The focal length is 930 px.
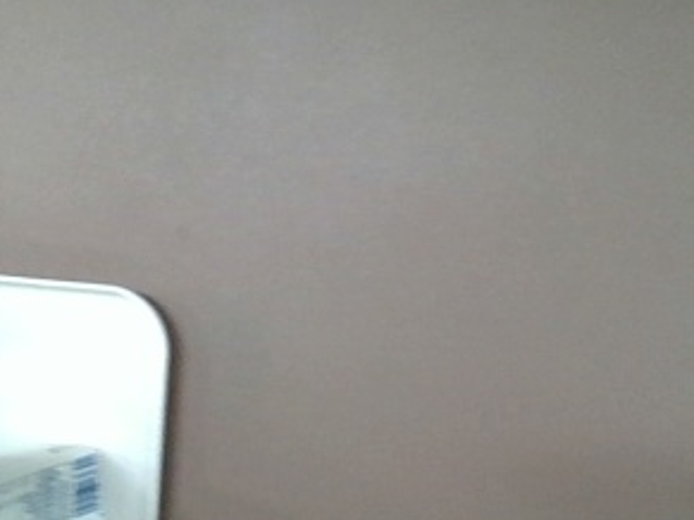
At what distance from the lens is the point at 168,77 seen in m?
0.490

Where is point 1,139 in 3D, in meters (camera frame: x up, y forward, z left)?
(0.066, 0.511, 0.192)

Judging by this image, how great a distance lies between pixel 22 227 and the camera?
1.664ft

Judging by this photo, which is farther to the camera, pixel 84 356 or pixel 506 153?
pixel 84 356

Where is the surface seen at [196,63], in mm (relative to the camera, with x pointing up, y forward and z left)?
(101, 487, 78)

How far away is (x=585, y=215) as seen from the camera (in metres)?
0.444

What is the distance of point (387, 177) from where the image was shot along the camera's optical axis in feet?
1.524

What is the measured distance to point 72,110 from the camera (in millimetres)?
502

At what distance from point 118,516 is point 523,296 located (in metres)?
0.245

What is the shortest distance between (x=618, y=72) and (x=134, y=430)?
301 mm

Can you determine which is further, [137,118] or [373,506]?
[137,118]

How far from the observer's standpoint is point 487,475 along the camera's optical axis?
17.74 inches

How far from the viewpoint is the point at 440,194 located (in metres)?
0.459

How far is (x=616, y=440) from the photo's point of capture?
438 mm

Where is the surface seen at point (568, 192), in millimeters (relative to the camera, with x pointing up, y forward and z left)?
(31, 446, -104)

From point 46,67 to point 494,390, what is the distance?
29.4 cm

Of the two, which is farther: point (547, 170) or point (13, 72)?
point (13, 72)

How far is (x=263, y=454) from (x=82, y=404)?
0.348ft

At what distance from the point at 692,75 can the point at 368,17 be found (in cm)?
15.3

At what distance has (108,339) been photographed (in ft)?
1.613

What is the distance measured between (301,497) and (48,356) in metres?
0.161
